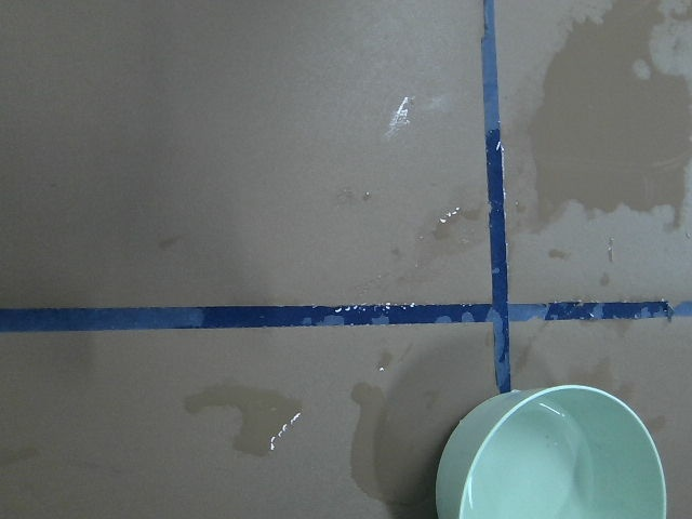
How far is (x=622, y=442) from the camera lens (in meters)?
0.26

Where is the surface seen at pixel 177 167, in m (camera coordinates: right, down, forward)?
(-0.078, -0.044, 0.234)

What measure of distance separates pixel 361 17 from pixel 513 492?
10.46 inches

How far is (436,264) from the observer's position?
271mm

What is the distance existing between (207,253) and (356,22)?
0.14 metres

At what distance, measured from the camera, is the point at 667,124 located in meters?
0.33

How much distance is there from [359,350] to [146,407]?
0.336 feet

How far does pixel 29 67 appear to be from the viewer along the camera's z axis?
21.8cm

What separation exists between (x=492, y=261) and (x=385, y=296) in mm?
67

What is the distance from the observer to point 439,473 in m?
0.25

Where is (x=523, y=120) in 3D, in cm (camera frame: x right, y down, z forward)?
(10.4, -8.3, 29.4)

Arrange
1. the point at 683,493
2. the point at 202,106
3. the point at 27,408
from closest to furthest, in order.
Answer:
the point at 27,408 → the point at 202,106 → the point at 683,493

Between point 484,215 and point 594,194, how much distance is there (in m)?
0.08

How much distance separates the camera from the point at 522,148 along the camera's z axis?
0.961ft

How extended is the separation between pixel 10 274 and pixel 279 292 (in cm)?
11.4

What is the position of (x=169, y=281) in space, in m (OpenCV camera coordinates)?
(-0.081, 0.009, 0.230)

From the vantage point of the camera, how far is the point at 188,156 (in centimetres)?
23.6

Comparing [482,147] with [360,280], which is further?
[482,147]

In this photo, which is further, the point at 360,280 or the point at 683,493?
the point at 683,493

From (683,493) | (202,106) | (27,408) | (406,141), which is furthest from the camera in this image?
(683,493)

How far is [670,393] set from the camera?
1.029 ft

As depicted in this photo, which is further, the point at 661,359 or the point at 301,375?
the point at 661,359

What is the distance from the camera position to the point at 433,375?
10.47 inches
